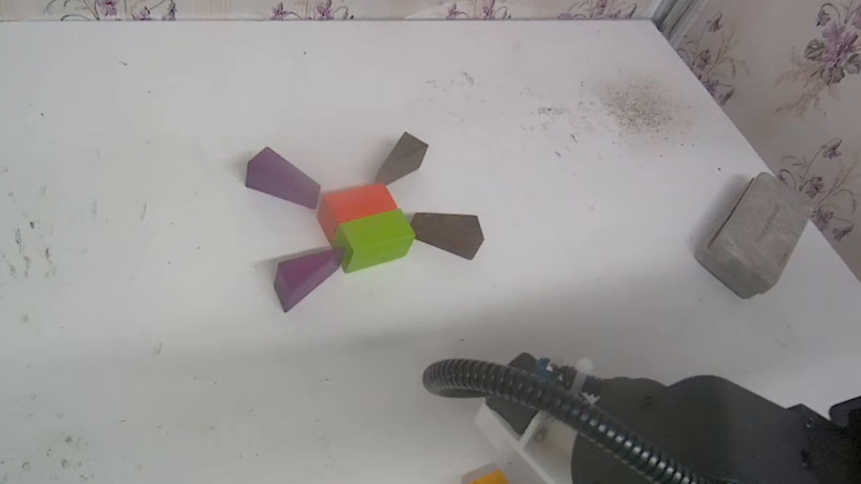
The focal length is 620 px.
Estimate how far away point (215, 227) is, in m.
0.505
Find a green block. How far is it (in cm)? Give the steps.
Location: (375, 239)
Edge pixels: (341, 248), (412, 229)
Size in the image = √((412 − 341)² + (248 − 229)²) = 73 px
Physical size ≈ 6.3 cm
Distance = focal length × physical size / size in the image = 620 × 6.3 / 73 = 53.5 cm
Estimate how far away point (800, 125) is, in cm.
79.6
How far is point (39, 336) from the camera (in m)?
0.423
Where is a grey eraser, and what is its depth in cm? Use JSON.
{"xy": [745, 253], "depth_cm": 60.4}
